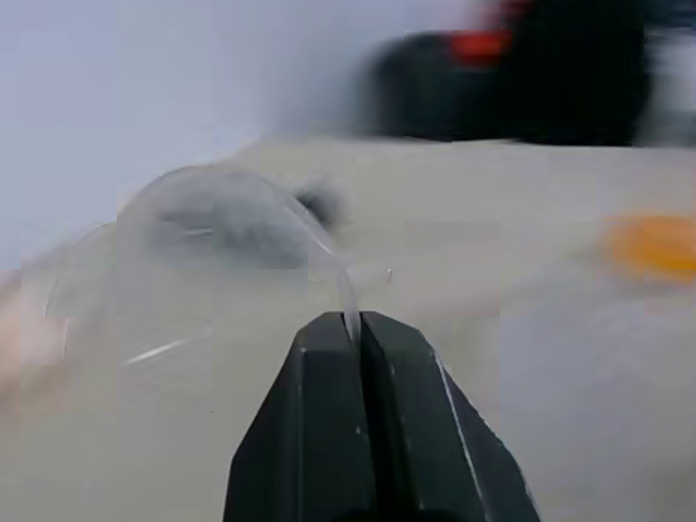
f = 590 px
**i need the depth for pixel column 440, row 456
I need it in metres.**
0.06

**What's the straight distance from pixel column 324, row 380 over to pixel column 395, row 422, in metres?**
0.01

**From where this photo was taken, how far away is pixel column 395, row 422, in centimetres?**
7

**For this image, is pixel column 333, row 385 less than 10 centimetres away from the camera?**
Yes

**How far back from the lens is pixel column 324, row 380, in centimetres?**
7

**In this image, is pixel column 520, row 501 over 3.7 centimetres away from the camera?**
Yes

